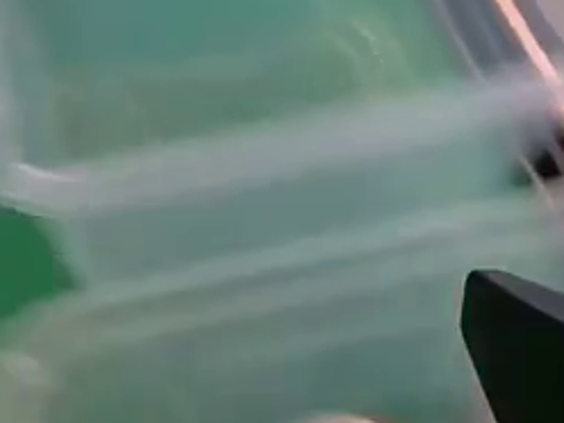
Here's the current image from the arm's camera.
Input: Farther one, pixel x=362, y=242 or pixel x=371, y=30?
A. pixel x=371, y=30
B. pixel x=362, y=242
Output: A
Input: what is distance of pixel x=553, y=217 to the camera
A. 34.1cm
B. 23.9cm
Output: B
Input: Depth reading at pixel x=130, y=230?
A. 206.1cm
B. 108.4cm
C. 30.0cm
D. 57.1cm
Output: C
